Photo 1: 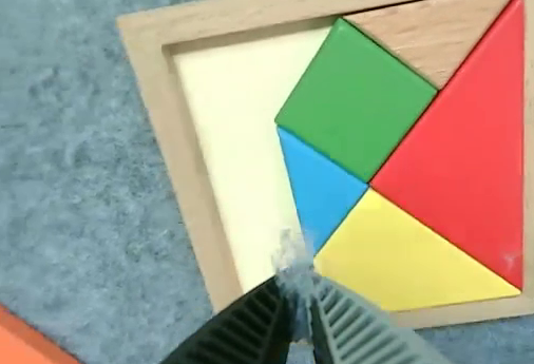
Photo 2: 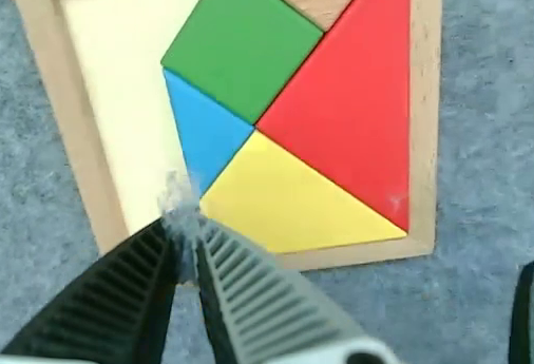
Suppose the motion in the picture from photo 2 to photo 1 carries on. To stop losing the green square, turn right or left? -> right
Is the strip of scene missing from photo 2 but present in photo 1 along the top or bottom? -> top
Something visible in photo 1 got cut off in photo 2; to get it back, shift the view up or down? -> up
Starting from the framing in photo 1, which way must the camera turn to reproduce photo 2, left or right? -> right
